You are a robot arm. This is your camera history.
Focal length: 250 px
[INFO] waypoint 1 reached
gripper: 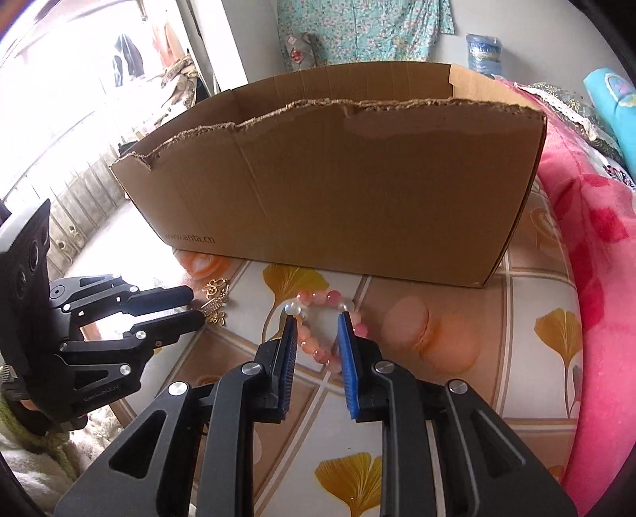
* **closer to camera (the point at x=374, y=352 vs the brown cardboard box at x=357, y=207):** The point at x=374, y=352.
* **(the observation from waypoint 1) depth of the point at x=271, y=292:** 17 centimeters.
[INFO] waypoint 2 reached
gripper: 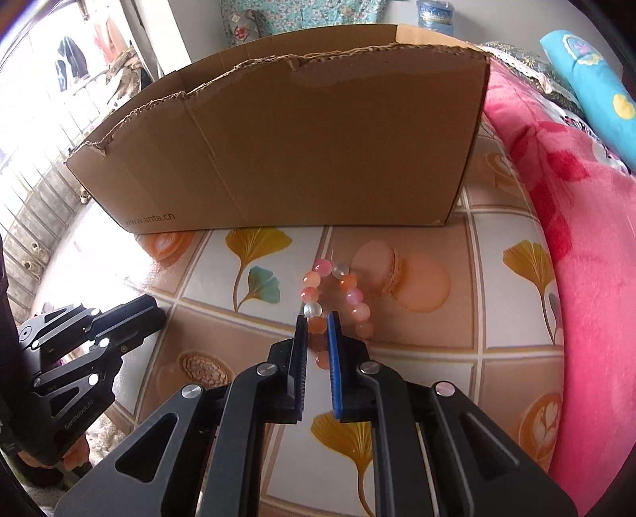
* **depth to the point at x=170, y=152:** 11 centimeters.
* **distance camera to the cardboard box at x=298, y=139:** 11 centimeters.
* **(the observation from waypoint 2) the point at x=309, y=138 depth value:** 10 centimeters.
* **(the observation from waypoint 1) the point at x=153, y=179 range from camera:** 14 centimeters.
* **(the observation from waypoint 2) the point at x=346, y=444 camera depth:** 9 centimeters.
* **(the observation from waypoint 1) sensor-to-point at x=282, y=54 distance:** 144 centimeters.
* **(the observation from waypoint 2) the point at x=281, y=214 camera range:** 16 centimeters.
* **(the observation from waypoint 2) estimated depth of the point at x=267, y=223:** 17 centimeters.
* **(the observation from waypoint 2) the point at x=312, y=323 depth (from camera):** 12 centimeters.
